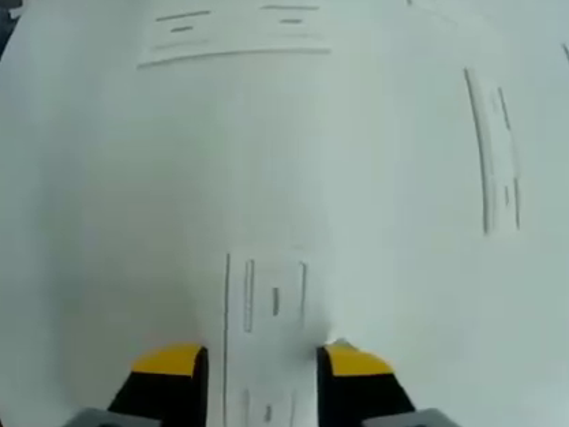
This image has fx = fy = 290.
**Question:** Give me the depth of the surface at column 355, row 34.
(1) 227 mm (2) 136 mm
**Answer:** (2)

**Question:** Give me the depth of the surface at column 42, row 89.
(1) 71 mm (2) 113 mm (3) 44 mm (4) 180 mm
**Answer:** (2)

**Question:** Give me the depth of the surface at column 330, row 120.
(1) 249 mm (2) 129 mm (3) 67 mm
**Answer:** (2)

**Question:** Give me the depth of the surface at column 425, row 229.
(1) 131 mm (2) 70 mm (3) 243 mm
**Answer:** (1)

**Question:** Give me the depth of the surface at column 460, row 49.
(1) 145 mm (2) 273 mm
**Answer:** (1)

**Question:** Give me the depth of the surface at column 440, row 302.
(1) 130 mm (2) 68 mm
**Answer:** (1)

